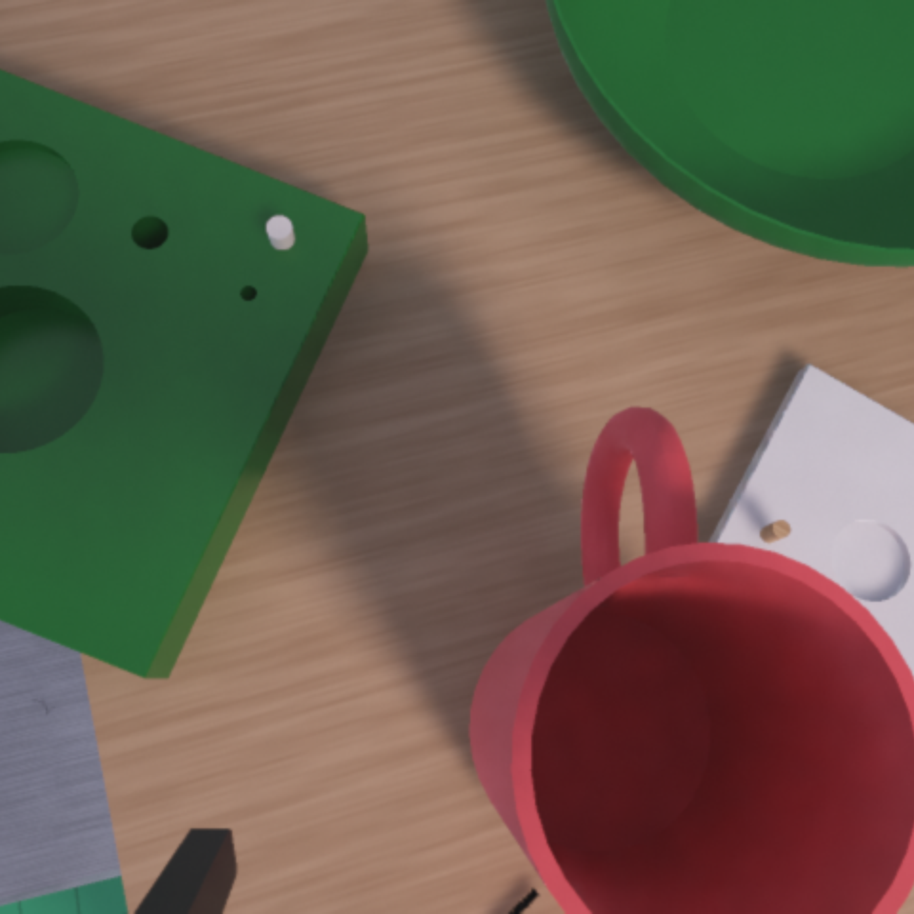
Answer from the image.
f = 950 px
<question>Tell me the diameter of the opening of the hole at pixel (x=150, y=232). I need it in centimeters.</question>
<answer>1 centimeter</answer>
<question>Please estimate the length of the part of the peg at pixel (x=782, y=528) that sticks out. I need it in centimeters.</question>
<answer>1 centimeter</answer>
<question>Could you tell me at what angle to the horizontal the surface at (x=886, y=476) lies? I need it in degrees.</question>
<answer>0°</answer>
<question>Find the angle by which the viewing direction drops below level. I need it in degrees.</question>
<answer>76°</answer>
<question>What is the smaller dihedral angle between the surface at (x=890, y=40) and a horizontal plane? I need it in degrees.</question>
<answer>0°</answer>
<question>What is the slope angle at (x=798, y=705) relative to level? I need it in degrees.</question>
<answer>90°</answer>
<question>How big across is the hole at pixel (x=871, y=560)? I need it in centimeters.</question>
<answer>2 centimeters</answer>
